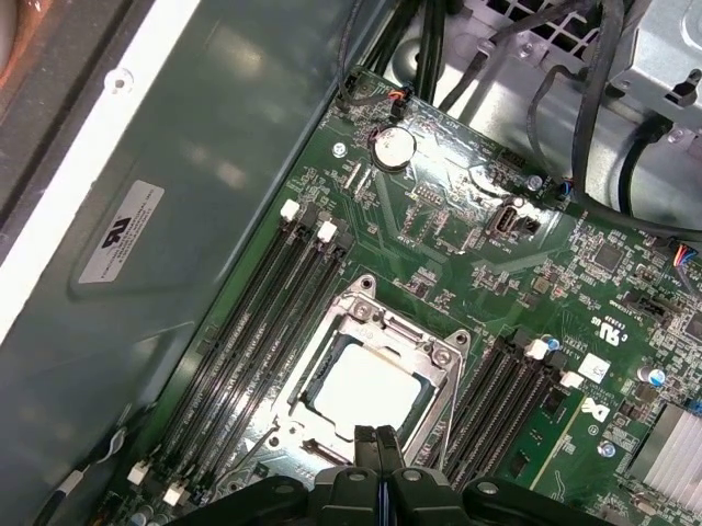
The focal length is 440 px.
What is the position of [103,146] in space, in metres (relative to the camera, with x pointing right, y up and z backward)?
(-0.043, 0.021, -0.074)

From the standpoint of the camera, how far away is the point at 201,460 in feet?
0.723

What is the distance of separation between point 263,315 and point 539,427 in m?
0.144

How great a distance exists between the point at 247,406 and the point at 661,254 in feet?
0.741

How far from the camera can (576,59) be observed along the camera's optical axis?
0.747 feet

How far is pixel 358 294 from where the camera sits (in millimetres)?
218

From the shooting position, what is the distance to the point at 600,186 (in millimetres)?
233

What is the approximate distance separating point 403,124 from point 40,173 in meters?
0.179

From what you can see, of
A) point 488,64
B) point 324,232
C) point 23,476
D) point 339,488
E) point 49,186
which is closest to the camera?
point 49,186

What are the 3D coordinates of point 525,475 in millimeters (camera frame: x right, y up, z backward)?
(79, -94, -195)

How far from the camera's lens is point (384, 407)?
0.213m

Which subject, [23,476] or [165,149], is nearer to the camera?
[165,149]

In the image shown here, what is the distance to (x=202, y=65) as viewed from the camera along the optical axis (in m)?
0.105

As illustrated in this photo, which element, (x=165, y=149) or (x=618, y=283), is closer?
(x=165, y=149)

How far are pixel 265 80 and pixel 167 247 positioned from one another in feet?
0.214

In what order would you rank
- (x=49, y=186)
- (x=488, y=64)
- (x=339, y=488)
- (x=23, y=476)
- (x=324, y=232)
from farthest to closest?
1. (x=488, y=64)
2. (x=324, y=232)
3. (x=23, y=476)
4. (x=339, y=488)
5. (x=49, y=186)

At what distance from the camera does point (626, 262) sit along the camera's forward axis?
220 mm

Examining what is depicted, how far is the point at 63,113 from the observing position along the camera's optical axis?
0.241 feet

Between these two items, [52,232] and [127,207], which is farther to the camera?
[127,207]

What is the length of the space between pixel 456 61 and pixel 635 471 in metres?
0.234

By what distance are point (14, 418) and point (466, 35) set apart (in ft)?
0.858

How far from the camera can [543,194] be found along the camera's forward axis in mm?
221

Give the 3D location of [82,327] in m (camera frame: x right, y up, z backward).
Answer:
(-0.076, -0.017, -0.121)
